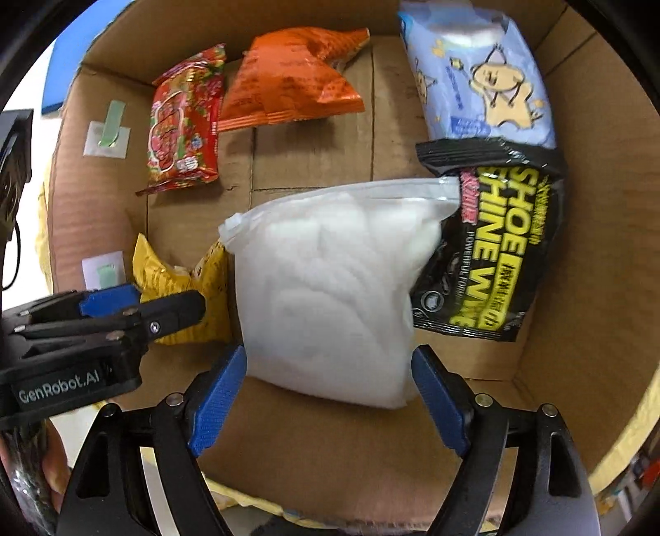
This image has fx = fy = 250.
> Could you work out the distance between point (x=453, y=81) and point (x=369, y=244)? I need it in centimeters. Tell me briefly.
The actual distance between point (x=453, y=81) and point (x=369, y=244) is close to 10.2 cm.
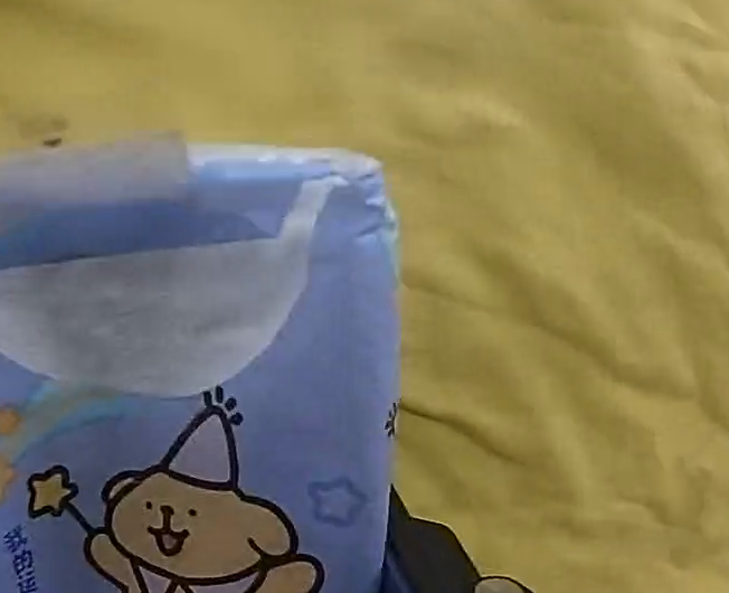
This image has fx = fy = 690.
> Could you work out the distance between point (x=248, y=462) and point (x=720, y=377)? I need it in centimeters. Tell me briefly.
The actual distance between point (x=248, y=462) and point (x=720, y=377) is close to 9.6 cm.
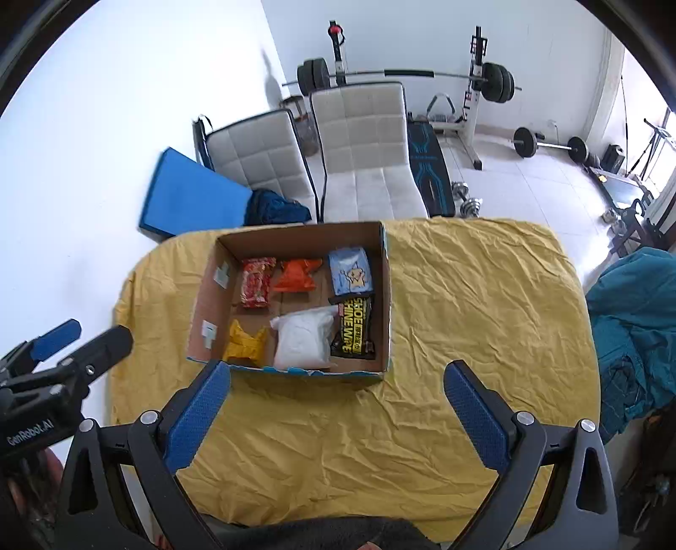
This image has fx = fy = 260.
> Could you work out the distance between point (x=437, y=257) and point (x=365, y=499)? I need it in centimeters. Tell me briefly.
The actual distance between point (x=437, y=257) and point (x=365, y=499) is close to 46.8 cm.
